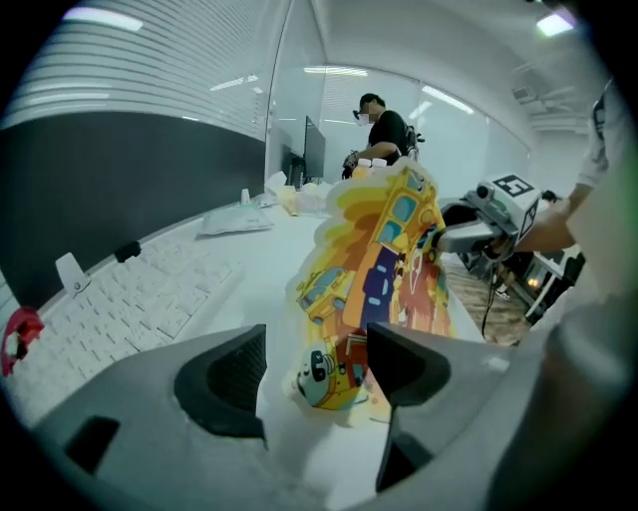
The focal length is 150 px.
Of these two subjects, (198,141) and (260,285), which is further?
(198,141)

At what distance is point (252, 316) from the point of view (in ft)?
0.456

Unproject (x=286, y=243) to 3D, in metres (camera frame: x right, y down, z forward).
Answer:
(-0.064, -0.018, 0.291)

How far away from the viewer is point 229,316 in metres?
0.133

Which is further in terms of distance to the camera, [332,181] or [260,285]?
[332,181]

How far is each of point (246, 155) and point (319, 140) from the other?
830 mm

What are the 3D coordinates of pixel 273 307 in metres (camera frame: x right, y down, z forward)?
(-0.049, 0.061, 0.154)

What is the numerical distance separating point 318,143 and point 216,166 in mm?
948

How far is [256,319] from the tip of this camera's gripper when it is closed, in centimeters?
7.7

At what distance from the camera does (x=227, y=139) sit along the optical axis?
35.8cm

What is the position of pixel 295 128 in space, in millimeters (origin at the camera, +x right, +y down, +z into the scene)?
(-184, -964, 967)

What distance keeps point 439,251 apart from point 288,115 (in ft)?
3.770

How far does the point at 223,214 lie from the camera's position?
36.9 centimetres

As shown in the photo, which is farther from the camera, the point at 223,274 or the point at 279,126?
the point at 279,126

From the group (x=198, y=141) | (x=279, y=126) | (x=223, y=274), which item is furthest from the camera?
(x=279, y=126)

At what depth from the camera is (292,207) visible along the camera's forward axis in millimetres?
522

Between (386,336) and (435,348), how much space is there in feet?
0.079

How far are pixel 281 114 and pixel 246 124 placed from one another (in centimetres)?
39.9

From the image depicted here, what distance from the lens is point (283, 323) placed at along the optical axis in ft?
0.453

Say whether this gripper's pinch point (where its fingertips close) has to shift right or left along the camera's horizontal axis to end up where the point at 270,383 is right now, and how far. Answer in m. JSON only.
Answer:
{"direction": "left", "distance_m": 0.044}

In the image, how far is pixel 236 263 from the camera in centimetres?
17.7

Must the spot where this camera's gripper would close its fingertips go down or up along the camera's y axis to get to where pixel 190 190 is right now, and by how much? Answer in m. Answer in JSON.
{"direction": "up", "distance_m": 0.212}

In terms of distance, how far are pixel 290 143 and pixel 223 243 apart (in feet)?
3.475

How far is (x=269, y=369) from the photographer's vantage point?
98 millimetres

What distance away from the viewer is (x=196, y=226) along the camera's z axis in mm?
309

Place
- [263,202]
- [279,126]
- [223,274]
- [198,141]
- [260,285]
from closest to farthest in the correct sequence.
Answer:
1. [223,274]
2. [260,285]
3. [198,141]
4. [263,202]
5. [279,126]

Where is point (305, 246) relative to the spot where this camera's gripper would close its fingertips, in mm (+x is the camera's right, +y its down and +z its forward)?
(-35, -65, 179)
